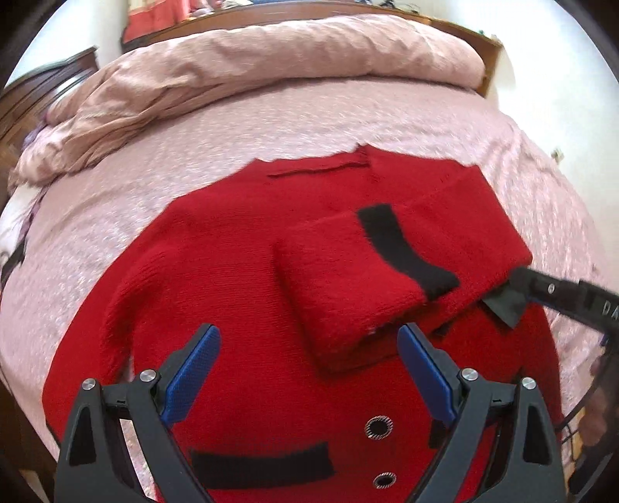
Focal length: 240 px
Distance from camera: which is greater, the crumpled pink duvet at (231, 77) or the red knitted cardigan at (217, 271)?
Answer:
The crumpled pink duvet.
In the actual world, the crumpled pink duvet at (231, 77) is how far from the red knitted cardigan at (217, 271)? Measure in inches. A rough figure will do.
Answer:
17 inches.
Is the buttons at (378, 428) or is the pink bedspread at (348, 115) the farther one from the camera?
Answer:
The pink bedspread.
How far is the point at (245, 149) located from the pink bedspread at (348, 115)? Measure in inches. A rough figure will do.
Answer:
8 inches.
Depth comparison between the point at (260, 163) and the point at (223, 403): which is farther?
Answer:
The point at (260, 163).
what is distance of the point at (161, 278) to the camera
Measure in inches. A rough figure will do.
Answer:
8 inches.
